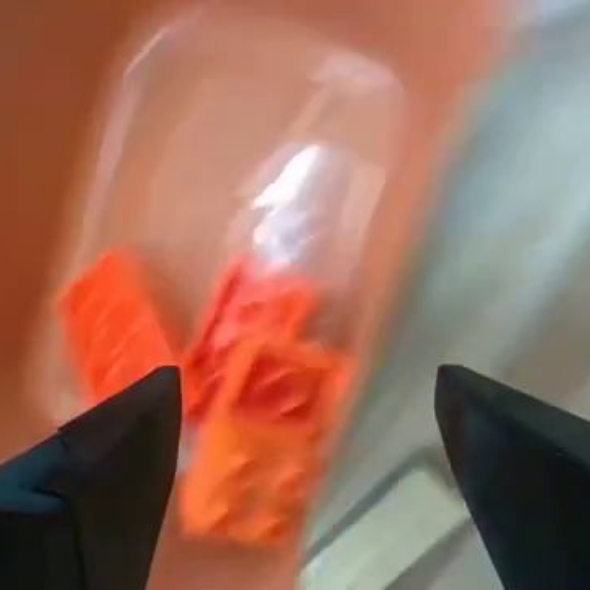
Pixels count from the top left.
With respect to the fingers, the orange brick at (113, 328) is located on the left.
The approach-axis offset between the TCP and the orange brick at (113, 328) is 7.1 cm.
